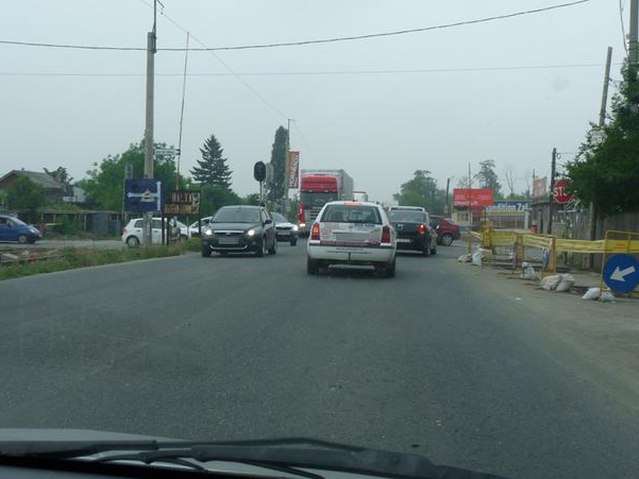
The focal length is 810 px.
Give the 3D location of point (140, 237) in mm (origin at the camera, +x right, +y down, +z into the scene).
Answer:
(-8361, -99, 38270)

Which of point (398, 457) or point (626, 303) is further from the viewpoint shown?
point (626, 303)

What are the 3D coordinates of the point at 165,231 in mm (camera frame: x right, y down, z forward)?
(-5771, -318, 30562)

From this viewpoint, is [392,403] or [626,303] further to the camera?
[626,303]

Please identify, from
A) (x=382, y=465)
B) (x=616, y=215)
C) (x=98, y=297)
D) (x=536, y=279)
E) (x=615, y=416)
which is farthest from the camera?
(x=616, y=215)

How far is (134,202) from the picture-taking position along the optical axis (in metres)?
27.5

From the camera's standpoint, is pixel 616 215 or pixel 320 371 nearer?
pixel 320 371

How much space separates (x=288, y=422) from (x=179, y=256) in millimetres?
19984

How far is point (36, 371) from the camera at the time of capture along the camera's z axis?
742 centimetres

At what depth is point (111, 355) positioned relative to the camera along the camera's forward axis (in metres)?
8.19

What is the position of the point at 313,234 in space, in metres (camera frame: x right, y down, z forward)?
(-0.14, -0.11, 17.47)

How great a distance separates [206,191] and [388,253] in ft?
208

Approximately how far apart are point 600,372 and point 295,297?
20.5 ft

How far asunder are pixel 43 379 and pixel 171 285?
7.74 metres

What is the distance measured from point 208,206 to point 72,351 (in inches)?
2629

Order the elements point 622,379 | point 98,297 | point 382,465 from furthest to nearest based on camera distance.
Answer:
point 98,297 → point 622,379 → point 382,465

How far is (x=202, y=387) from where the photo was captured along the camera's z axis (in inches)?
270

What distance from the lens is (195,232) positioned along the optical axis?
38957 mm

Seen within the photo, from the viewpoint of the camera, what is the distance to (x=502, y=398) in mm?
6555

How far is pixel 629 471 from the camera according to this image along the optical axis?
4.82 metres

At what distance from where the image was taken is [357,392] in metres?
6.72

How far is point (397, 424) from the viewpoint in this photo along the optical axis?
5.78 m

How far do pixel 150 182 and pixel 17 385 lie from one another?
21.2 metres
